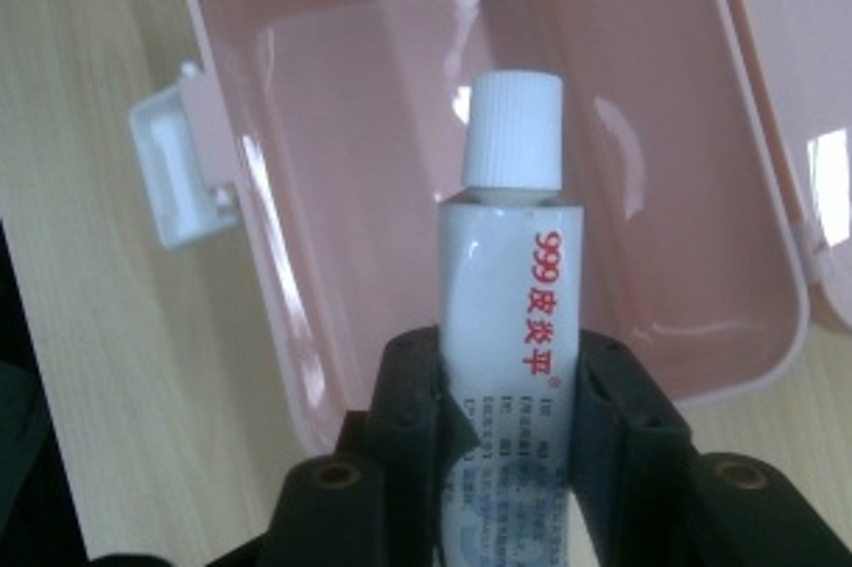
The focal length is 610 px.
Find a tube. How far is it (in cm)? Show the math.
Location: (504, 294)
Edges: (446, 369), (574, 375)
Span in pixels = sqrt((574 - 446)**2 + (375 - 369)**2) = 128 px
True span ~ 1.9 cm
Distance from the camera = focal length * true span / span in pixels = 610 * 1.9 / 128 = 9.1 cm
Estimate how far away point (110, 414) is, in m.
0.28
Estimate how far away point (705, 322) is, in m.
0.24
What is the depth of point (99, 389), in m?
0.28
